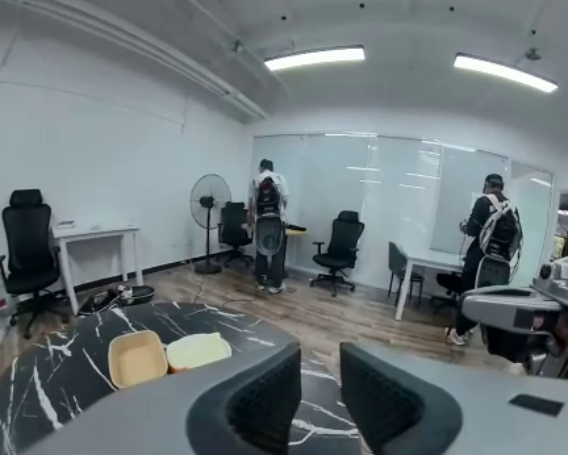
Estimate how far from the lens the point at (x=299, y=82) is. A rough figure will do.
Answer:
About 3.2 m.
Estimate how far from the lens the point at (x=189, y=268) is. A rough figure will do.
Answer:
About 2.9 m.
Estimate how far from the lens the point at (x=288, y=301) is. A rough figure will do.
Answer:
About 2.1 m.
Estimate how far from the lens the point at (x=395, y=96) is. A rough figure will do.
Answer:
About 2.5 m.
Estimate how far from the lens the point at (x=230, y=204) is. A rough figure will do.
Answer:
About 3.5 m.
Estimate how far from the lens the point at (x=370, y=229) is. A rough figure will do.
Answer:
About 2.8 m.
